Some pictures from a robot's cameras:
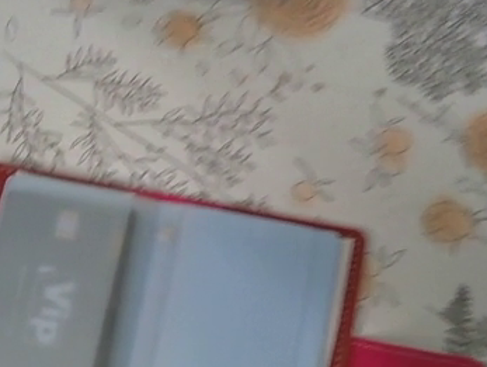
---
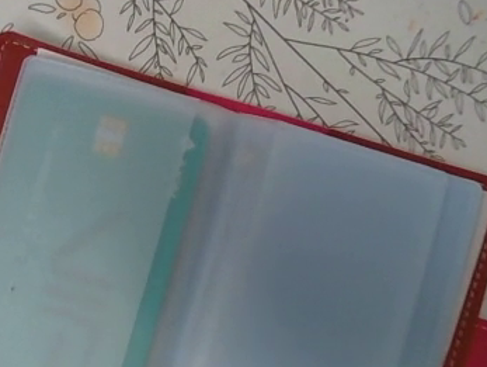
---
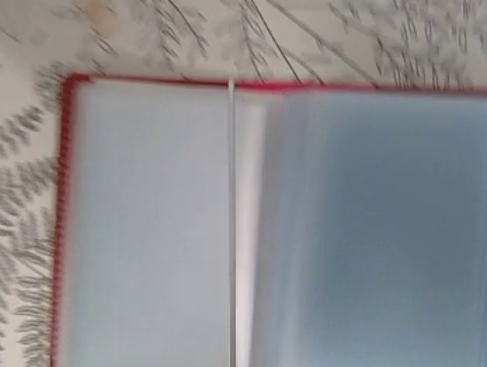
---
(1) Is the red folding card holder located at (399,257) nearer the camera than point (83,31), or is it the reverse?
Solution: The red folding card holder located at (399,257).
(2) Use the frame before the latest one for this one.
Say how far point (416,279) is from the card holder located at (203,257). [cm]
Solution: 6.2 cm.
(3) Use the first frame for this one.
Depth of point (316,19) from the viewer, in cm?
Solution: 24.6 cm.
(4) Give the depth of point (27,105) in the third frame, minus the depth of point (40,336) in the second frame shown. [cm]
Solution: 4.2 cm.
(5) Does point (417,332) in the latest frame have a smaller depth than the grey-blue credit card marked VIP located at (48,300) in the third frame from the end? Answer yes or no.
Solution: Yes.
